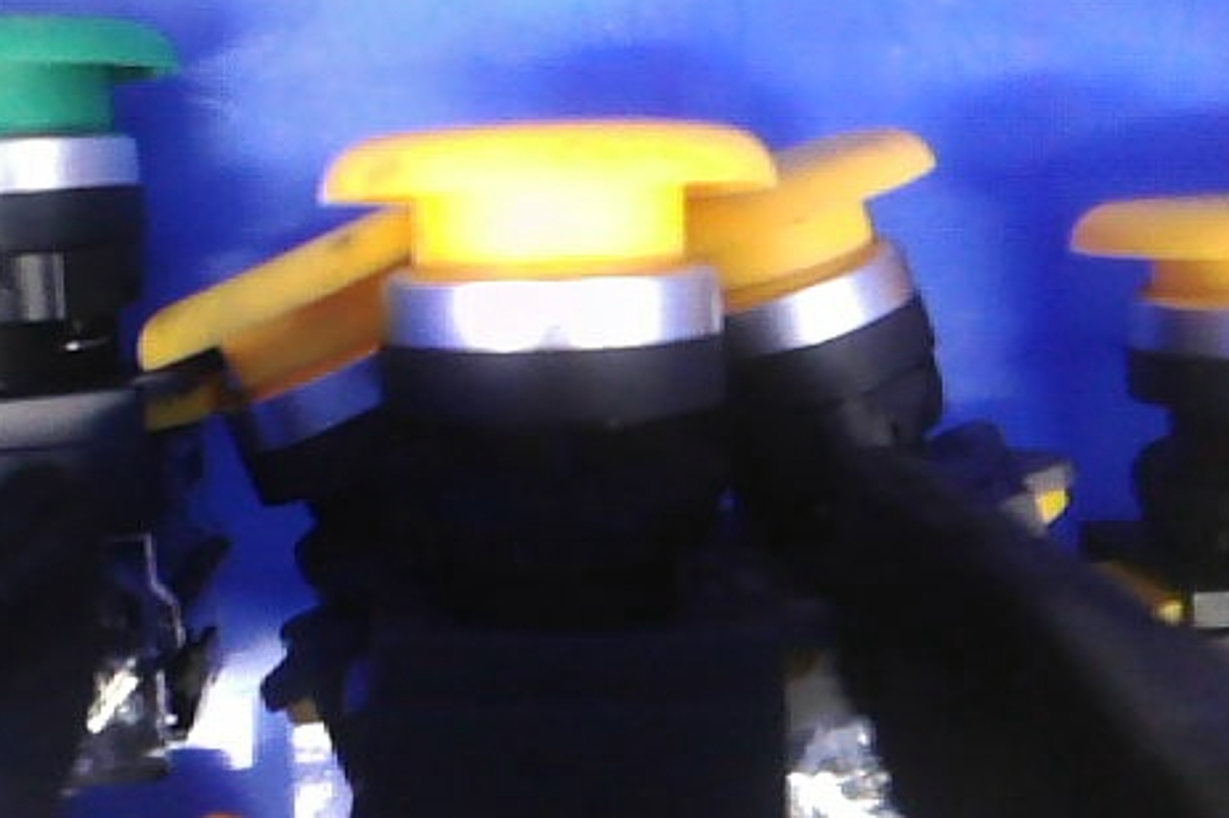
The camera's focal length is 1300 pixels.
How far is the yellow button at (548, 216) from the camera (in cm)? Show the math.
Real span ≈ 1.2 cm
Endpoints: (546, 124), (550, 276)
Apparent span = sqrt((550 - 546)^2 + (276 - 124)^2) = 152 px
Distance = focal length * real span / apparent span = 1300 * 1.2 / 152 = 10.3 cm
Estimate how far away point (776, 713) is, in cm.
10.0
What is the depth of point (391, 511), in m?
0.112
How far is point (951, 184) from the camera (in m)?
0.154
